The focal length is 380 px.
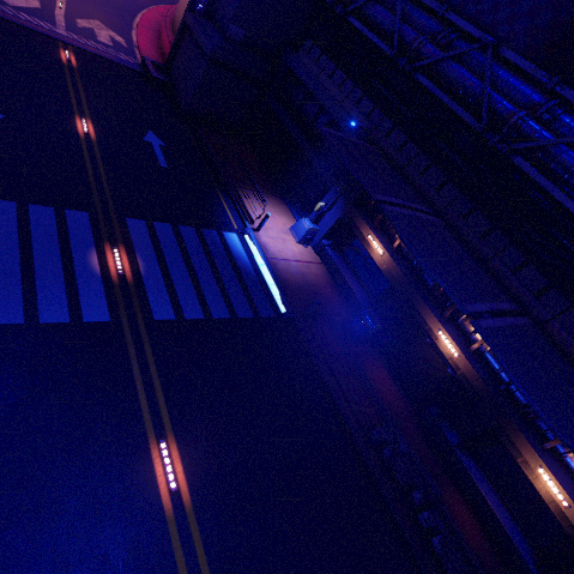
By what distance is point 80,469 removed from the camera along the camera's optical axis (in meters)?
8.01

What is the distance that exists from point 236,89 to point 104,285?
52.3ft

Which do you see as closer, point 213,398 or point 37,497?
point 37,497

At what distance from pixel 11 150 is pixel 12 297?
6.45 m

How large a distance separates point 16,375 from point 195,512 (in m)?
5.18

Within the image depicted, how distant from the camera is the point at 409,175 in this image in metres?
16.0

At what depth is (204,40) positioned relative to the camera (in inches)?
773

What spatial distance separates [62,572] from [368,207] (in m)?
16.2

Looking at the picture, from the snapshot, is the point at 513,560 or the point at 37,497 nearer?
the point at 37,497

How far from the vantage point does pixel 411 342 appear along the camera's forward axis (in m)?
16.5

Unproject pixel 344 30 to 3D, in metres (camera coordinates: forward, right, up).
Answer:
(20.23, 2.98, 13.60)

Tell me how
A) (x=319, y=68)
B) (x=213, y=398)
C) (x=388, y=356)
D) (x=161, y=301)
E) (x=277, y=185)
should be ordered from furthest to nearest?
(x=277, y=185) → (x=319, y=68) → (x=388, y=356) → (x=161, y=301) → (x=213, y=398)

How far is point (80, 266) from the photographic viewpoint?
11206 millimetres

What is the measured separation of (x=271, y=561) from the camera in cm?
918

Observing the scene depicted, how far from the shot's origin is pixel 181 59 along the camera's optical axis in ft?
72.6

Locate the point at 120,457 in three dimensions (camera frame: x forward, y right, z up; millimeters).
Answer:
(8615, -3838, -3885)

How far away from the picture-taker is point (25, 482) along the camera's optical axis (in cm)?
732

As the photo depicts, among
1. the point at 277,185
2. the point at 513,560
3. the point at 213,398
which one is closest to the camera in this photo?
the point at 213,398

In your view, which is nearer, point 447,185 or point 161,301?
point 161,301

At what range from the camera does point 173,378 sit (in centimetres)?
1068

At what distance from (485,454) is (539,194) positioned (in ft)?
30.1

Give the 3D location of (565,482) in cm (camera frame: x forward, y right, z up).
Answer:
(1249, 835, -589)

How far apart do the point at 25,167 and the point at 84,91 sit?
740 cm
